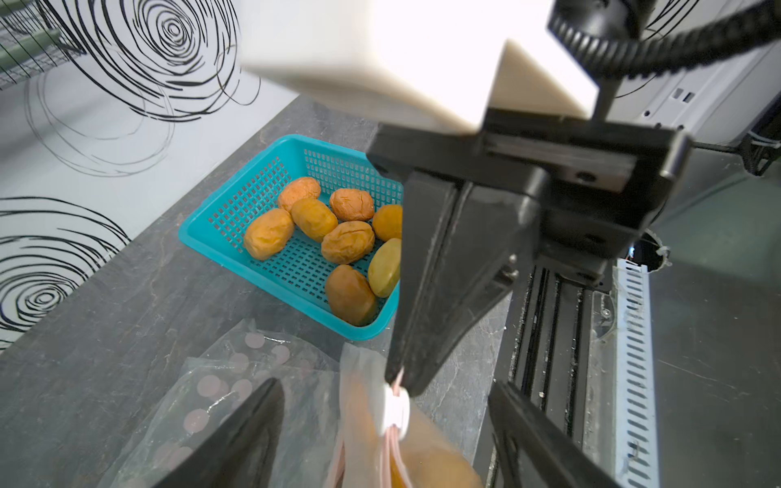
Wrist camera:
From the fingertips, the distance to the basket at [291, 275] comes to 401 millimeters.
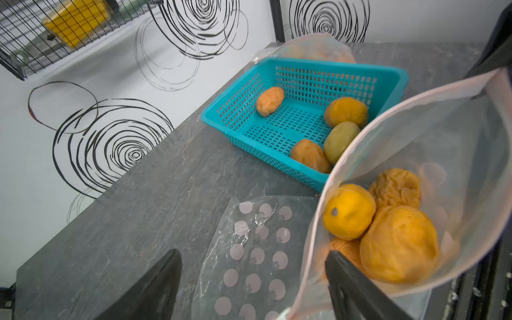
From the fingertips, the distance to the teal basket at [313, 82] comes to 436 millimeters.
